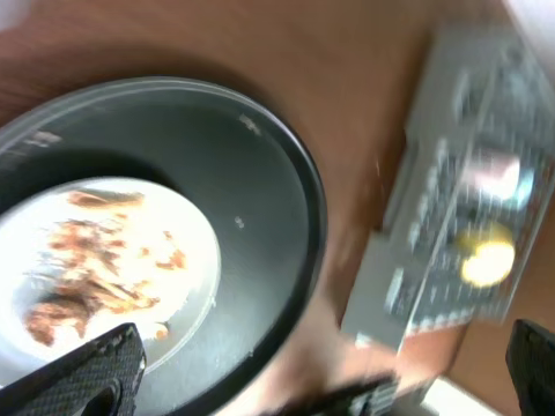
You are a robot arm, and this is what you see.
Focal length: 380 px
**Is the separation between the round black tray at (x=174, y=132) and the tool tip below 100 mm? (Y/N)**
N

